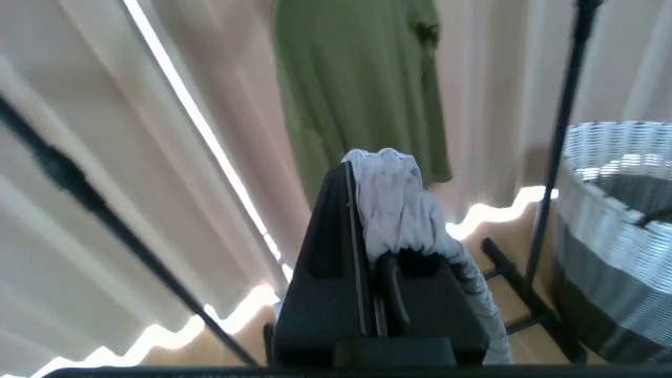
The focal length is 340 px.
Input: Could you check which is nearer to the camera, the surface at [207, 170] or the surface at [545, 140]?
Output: The surface at [207, 170].
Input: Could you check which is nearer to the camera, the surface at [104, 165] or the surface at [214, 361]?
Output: The surface at [104, 165].
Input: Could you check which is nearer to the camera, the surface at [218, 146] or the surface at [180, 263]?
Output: The surface at [218, 146].
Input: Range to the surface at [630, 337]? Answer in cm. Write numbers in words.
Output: Seventy-three centimetres.
